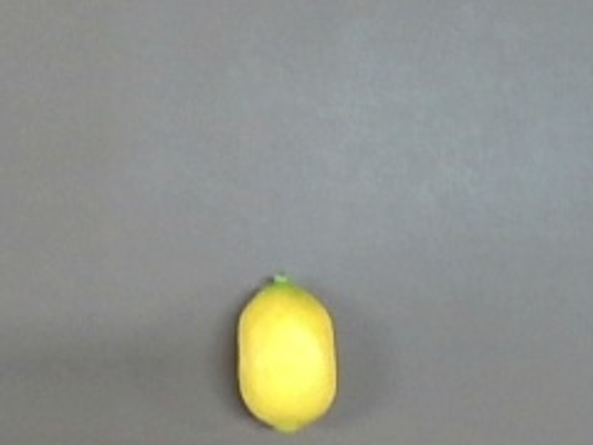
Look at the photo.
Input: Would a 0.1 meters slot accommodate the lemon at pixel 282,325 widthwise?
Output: Yes.
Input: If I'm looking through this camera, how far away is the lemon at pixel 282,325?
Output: 0.546 meters, roughly.
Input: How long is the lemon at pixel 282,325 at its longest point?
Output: Roughly 0.089 meters at its longest.
